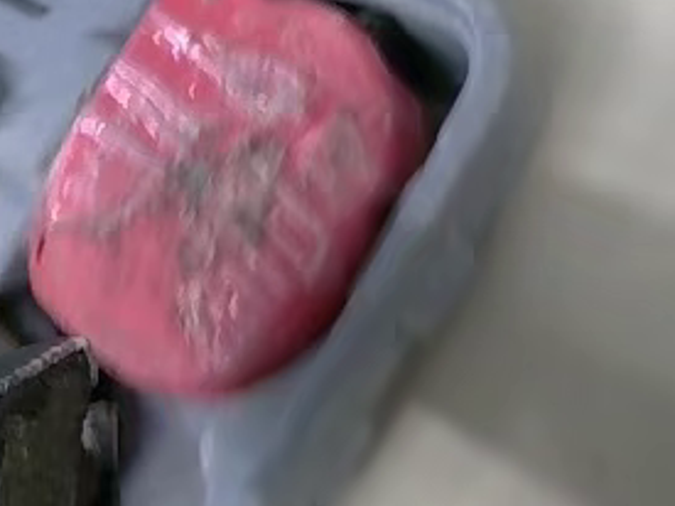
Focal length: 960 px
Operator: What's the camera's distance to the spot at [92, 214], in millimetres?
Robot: Roughly 132 mm.
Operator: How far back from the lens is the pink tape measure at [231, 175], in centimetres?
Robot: The depth is 12.7 cm.
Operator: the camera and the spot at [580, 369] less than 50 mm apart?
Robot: no
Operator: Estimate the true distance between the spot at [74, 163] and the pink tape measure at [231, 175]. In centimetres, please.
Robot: Best guess: 2.5 cm.
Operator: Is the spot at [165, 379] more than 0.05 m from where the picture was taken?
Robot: yes
